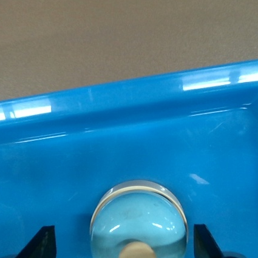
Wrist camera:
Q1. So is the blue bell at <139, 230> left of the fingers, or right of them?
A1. Right

